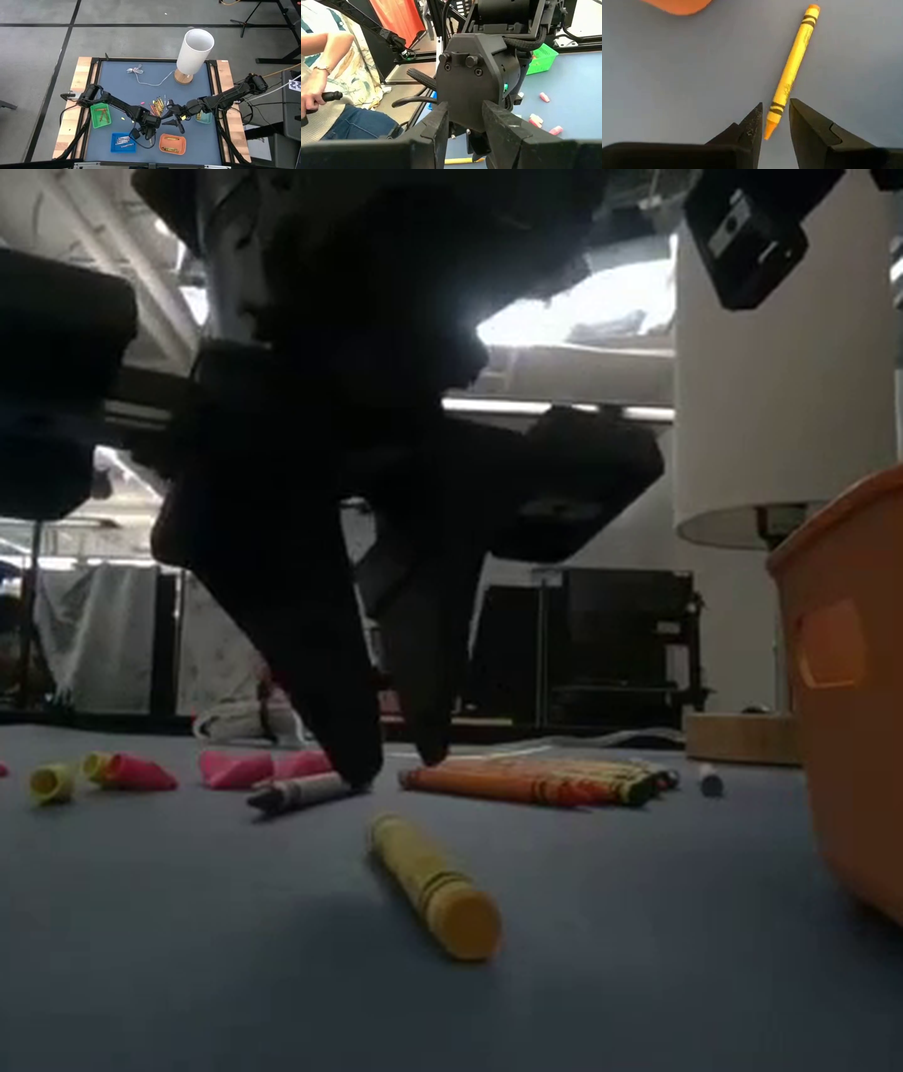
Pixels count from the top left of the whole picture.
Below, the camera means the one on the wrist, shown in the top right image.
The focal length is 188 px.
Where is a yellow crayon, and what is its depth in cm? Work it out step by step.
Pixel: (792, 72)
Edges: (765, 139), (815, 4)
Apparent size = √((815 - 765)² + (139 - 4)²) = 144 px
True size ≈ 10.0 cm
Depth = focal length · true size / apparent size = 188 · 10.0 / 144 = 13.1 cm
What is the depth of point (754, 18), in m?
0.137
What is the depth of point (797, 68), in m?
0.129
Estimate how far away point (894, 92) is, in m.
0.127
